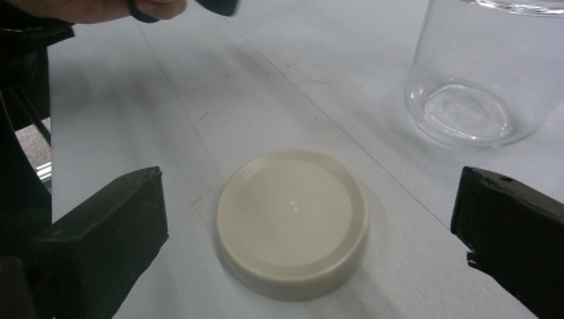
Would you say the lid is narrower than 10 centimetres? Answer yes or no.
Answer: yes
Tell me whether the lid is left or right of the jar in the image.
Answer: left
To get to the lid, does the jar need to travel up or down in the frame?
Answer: down
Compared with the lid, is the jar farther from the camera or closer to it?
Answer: farther
